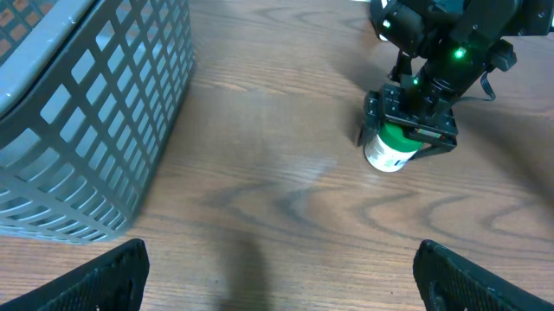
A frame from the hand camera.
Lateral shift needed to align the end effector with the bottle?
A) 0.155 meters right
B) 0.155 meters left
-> A
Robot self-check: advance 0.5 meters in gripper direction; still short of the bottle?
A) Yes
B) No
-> B
